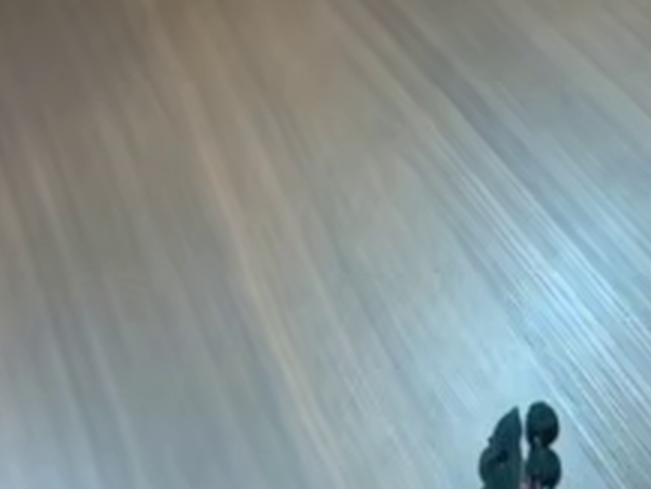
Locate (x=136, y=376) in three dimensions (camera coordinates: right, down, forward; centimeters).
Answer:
(-8.3, 6.0, 46.8)

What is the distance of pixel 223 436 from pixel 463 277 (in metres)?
0.122

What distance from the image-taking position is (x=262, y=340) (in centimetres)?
45.0

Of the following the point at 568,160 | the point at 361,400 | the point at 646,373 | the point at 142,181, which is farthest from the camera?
the point at 142,181

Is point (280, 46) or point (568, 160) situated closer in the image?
point (568, 160)

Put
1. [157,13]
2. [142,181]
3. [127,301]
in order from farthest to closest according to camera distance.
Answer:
[157,13], [142,181], [127,301]

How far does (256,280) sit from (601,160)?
0.559 ft

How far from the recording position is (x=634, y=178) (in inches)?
16.43

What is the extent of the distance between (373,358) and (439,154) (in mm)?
111

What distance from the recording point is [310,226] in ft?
1.568

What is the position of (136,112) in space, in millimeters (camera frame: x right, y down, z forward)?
(-103, -75, 581)

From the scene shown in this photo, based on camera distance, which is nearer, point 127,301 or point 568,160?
point 568,160

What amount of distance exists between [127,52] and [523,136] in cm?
27.2

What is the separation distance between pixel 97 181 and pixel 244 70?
3.92 inches

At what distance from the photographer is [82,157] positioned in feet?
1.890

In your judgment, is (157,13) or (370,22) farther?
(157,13)

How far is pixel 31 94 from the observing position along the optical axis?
63.0 centimetres

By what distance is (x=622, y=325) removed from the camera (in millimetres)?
380

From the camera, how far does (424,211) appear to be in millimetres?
454

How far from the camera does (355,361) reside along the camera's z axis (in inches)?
16.64

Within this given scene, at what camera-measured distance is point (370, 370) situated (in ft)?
1.370

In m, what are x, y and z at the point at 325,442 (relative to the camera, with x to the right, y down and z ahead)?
(0.002, 0.081, 0.407)
